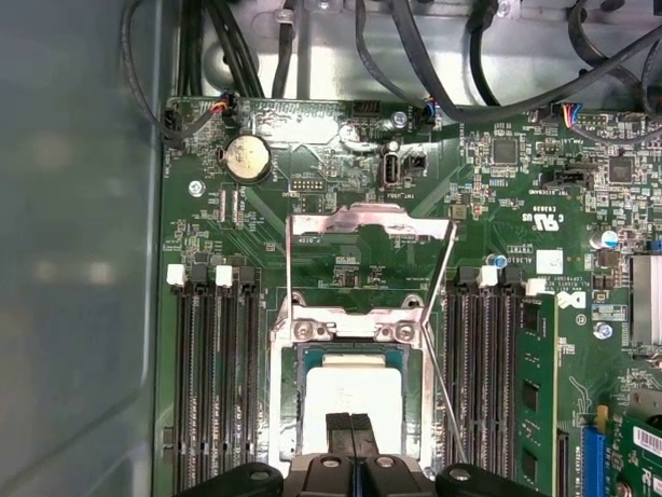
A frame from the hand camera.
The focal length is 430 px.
Camera-to-computer case near 69,262 range in cm? Answer in a sentence.
Answer:
The z-distance from the camera to the computer case near 69,262 is 12.9 centimetres.
Camera-to-socket near 306,329 range in cm? Answer in a sentence.
Answer:
The z-distance from the camera to the socket near 306,329 is 19.2 centimetres.
Camera-to-surface at 179,26 range in cm? Answer in a sentence.
Answer:
The z-distance from the camera to the surface at 179,26 is 21.6 centimetres.
Camera-to-surface at 578,298 range in cm? Answer in a sentence.
Answer:
The z-distance from the camera to the surface at 578,298 is 20.6 centimetres.
